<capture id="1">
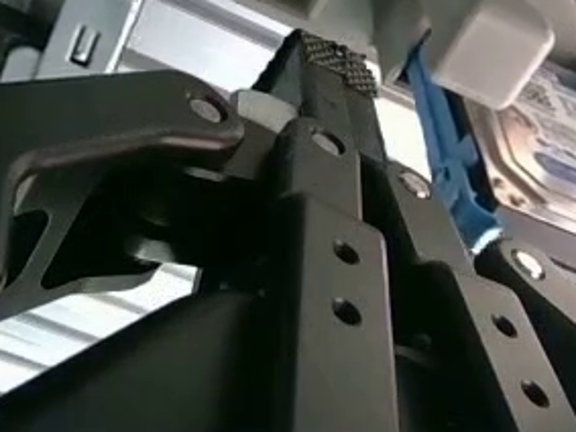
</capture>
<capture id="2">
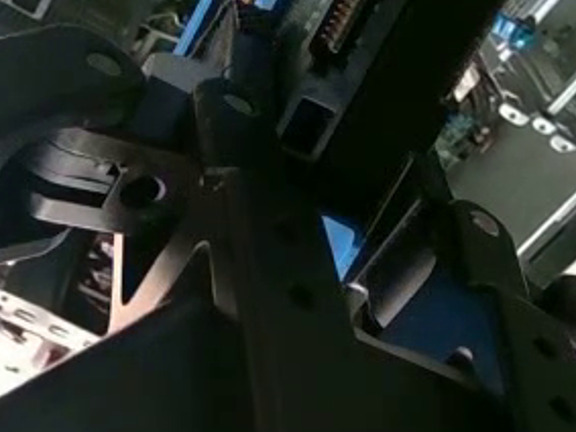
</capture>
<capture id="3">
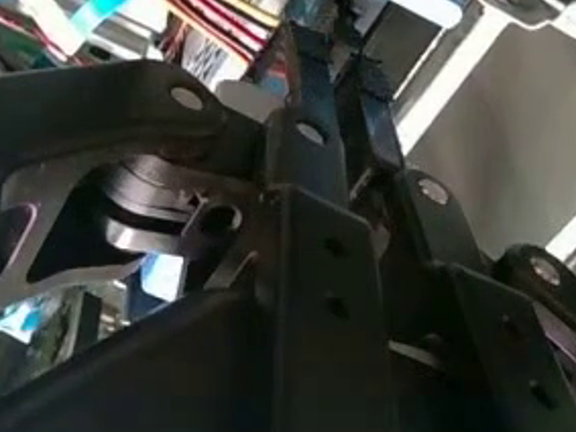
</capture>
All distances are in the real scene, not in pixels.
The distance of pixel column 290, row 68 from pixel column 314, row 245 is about 53 mm.
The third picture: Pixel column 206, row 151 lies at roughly 110 mm from the camera.
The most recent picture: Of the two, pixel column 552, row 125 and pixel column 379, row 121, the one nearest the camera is pixel column 379, row 121.
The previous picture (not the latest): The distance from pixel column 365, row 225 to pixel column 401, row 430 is 51 mm.
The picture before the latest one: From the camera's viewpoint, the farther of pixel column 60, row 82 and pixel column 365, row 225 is pixel column 365, row 225.
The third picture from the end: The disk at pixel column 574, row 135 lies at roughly 313 mm from the camera.
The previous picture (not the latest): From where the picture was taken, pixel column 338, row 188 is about 129 mm away.
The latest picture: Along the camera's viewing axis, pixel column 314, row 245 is 90 mm out.
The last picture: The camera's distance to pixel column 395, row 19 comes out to 157 mm.
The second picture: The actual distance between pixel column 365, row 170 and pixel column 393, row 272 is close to 17 mm.
